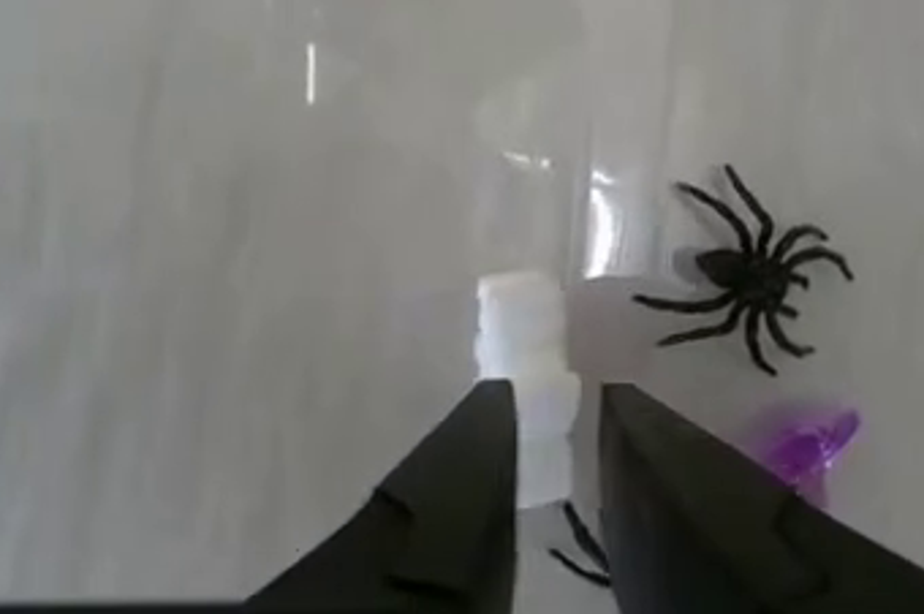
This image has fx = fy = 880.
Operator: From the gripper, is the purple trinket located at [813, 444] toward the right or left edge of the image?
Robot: right
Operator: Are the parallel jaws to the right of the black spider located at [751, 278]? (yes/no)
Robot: no
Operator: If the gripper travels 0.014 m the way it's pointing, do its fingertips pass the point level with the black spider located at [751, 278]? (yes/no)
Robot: no
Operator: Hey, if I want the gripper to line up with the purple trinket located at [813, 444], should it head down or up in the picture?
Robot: down
